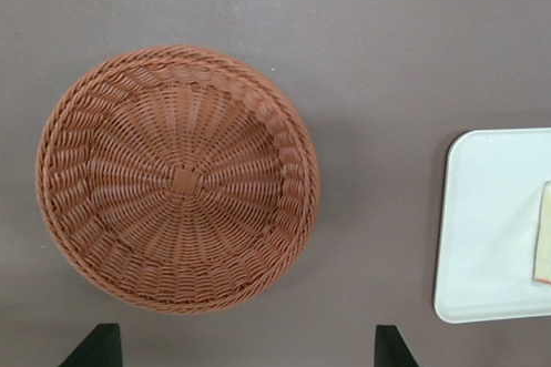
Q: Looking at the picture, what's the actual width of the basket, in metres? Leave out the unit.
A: 0.289
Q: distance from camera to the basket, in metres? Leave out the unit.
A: 0.483
